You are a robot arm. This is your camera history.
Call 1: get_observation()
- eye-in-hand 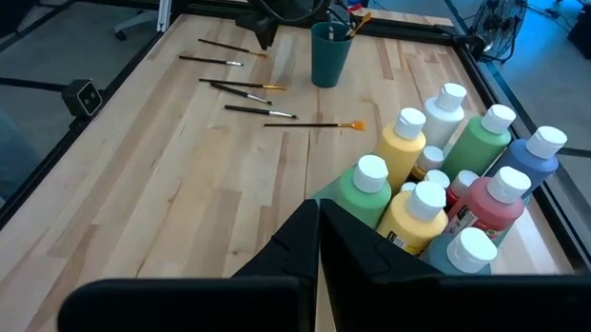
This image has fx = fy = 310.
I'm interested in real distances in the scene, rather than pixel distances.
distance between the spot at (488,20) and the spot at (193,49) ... 100.2 in
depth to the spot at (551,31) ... 124.0 in
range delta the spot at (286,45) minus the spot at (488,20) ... -63.6 in
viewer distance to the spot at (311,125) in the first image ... 21.5 in
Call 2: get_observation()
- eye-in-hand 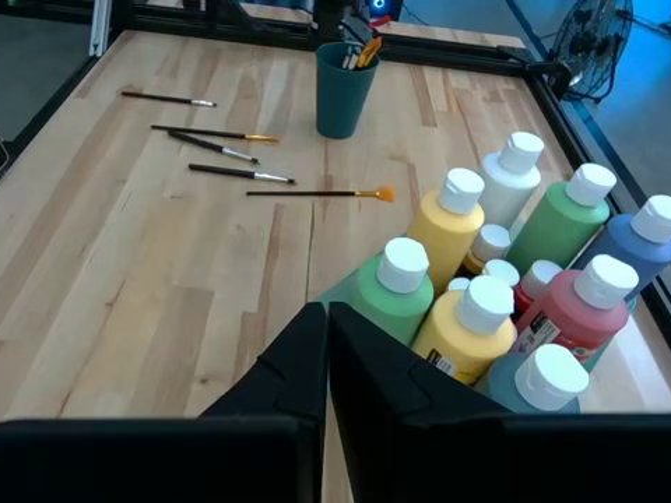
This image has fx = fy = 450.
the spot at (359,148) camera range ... 24.5 in
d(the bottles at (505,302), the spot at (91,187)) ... 17.8 in
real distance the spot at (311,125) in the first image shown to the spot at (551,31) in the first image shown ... 154.7 in
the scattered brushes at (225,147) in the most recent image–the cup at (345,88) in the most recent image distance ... 6.7 in
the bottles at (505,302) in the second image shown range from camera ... 10.2 in
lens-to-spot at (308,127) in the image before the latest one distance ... 21.3 in
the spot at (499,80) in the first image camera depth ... 94.1 in
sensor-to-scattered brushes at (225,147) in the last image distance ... 22.8 in
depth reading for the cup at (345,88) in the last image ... 22.4 in
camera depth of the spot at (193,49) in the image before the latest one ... 26.7 in
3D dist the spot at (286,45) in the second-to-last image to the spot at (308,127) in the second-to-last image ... 11.5 in
